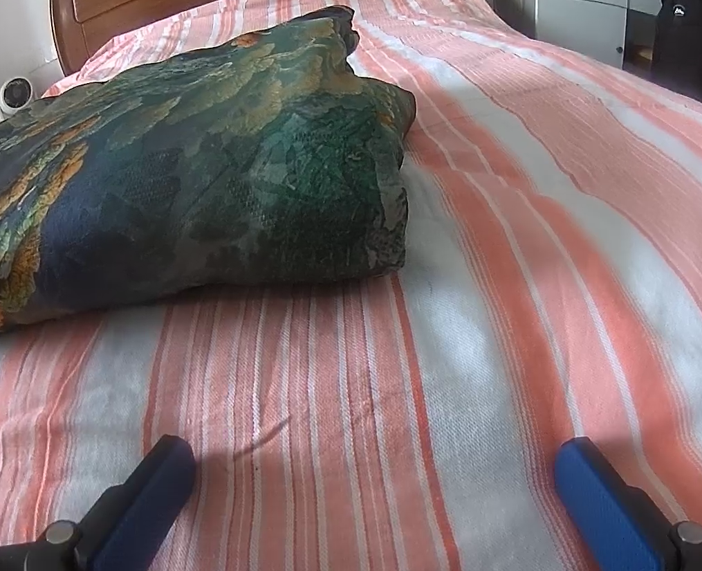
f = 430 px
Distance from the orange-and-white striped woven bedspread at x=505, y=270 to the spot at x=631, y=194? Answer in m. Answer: 0.101 m
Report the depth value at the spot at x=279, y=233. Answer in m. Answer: 0.126 m.
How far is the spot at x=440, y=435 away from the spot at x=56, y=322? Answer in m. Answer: Straight line: 0.155 m.
